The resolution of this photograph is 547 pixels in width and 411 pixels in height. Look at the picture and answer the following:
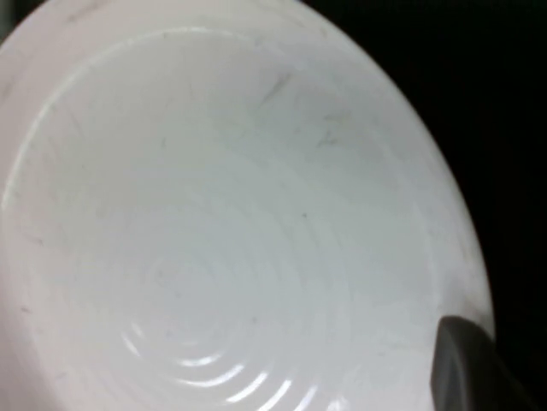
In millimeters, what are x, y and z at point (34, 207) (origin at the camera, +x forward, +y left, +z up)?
(196, 89, 3)

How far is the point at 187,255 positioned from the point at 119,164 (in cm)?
4.1

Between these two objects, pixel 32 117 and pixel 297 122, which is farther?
pixel 32 117

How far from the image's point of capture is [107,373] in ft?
0.604

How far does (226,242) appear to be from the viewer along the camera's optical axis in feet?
0.528

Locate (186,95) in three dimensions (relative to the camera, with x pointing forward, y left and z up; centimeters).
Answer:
(16.4, 2.7, 3.8)

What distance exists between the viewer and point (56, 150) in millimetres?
191

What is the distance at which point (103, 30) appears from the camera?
177mm

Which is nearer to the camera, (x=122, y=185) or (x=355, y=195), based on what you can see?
(x=355, y=195)

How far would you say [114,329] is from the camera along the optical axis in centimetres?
18.4

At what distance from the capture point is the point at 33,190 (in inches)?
7.73

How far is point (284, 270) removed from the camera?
153 millimetres

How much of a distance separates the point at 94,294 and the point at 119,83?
2.93 inches

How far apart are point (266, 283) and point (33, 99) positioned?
0.114m

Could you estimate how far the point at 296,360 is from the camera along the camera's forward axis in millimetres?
154

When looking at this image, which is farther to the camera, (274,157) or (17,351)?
(17,351)

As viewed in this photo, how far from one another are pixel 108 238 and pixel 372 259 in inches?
3.69

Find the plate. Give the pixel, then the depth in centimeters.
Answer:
(223, 215), 16.1 centimeters
